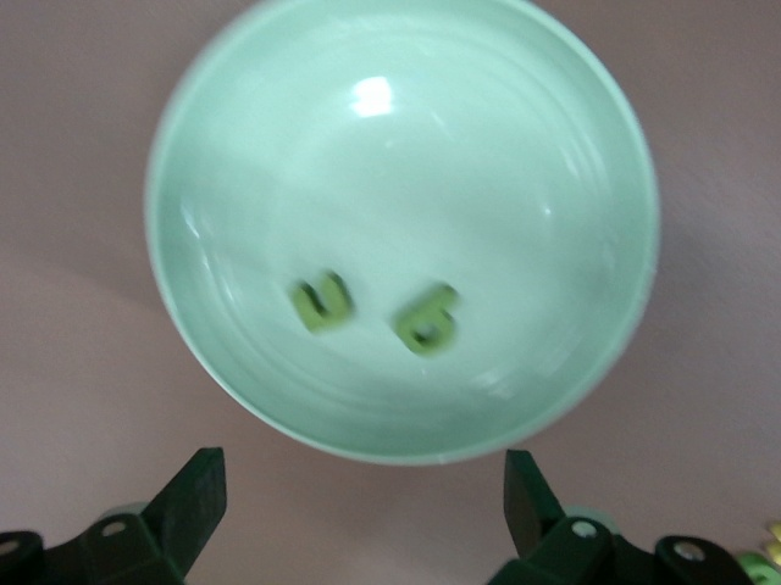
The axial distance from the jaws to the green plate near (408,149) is 0.039 meters.
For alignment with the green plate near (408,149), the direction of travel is right.
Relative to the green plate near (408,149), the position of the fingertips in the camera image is lower.
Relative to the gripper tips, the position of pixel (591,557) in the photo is lower.
